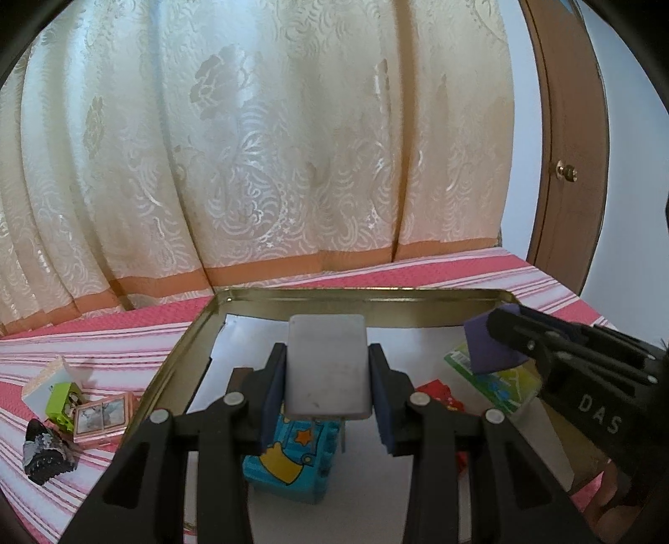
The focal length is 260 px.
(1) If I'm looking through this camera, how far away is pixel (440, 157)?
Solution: Looks like 298 mm.
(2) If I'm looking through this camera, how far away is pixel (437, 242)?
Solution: Looks like 392 mm.
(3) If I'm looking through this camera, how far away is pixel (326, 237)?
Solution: Looks like 345 mm.
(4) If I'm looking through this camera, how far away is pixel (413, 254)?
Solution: Looks like 385 mm.
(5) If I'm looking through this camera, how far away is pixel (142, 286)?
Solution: Looks like 300 mm.
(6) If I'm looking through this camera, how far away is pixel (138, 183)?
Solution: Looks like 215 mm.
